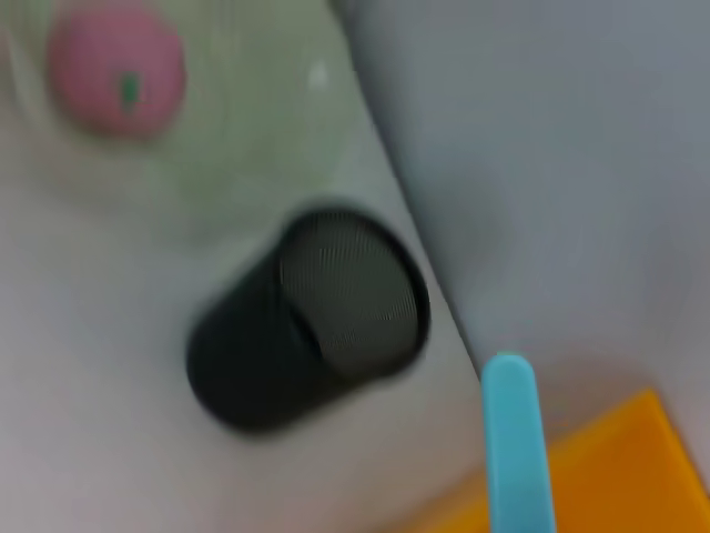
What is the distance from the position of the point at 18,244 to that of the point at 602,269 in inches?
12.58

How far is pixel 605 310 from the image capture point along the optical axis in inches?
16.01

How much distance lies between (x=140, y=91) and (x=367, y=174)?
0.189 meters

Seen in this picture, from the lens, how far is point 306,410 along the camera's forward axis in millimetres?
315

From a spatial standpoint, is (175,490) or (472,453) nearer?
(175,490)

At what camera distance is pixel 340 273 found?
1.020 ft

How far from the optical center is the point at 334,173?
18.45 inches

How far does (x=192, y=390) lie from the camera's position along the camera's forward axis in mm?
346

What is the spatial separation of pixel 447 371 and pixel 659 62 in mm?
224

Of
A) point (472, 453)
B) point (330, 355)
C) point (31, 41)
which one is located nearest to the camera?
point (330, 355)

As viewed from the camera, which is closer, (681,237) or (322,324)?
(322,324)

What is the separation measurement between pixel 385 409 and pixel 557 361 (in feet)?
0.388

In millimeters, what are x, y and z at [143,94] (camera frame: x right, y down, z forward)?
(-109, -87, 339)

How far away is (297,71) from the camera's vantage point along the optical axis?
0.440 meters

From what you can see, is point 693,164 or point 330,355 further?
point 693,164

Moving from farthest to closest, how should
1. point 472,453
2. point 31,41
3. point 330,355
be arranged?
point 472,453, point 31,41, point 330,355

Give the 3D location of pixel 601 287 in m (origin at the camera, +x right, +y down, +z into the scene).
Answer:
(0.144, 0.011, 0.407)

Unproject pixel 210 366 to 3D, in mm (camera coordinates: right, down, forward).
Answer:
(-76, 49, 334)

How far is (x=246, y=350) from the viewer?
0.305 m

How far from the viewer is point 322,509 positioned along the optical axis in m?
0.357

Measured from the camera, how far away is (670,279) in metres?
0.375

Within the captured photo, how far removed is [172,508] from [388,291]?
0.468 ft

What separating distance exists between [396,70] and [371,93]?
3.3 centimetres
